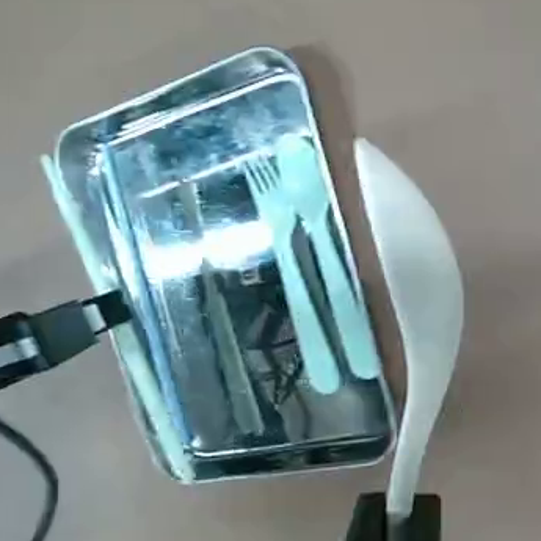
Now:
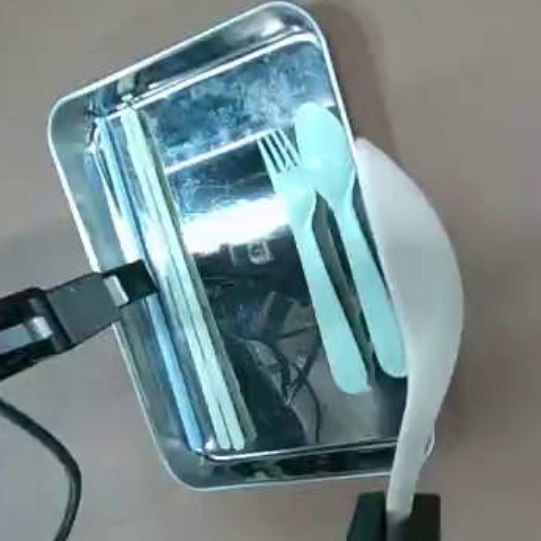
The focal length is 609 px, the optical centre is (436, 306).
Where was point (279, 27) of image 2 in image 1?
[264, 68]
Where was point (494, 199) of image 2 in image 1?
[451, 221]
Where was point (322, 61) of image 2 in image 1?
[300, 98]
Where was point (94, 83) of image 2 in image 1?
[102, 113]
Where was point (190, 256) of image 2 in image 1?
[185, 272]
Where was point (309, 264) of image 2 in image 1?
[289, 276]
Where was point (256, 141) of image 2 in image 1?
[242, 166]
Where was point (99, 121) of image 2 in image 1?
[102, 147]
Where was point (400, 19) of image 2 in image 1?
[370, 63]
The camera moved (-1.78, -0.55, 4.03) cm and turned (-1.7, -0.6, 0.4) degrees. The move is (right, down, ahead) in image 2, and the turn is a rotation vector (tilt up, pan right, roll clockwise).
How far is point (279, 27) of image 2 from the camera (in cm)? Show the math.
In image 1: (264, 68)
Lens distortion: small
Corrected for the turn = (264, 68) rotated by (1.7, 0.6, -0.4) degrees = (267, 49)
Shift in y = 49 − 27 = 22 px
Pixels from centre = 49 − 306 = -257 px
Depth = (focal length × move down − pixels from centre × move ahead) ÷ shift = (609 × (-0.55) − (-257) × 4.03) ÷ 22 = (-334.95 − (-1035.71)) ÷ 22 = 700.76 ÷ 22 = 31.9 cm
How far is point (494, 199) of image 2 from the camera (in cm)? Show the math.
In image 1: (451, 221)
Lens distortion: small
Corrected for the turn = (451, 221) rotated by (1.7, 0.6, -0.4) degrees = (457, 202)
Shift in x = 457 − 494 = -37 px
Pixels from centre = 457 − 436 = 21 px
Depth = (focal length × move right − pixels from centre × move ahead) ÷ shift = (609 × (-1.78) − 21 × 4.03) ÷ (-37) = (-1084.02 − 84.63) ÷ (-37) = -1168.65 ÷ (-37) = 31.6 cm
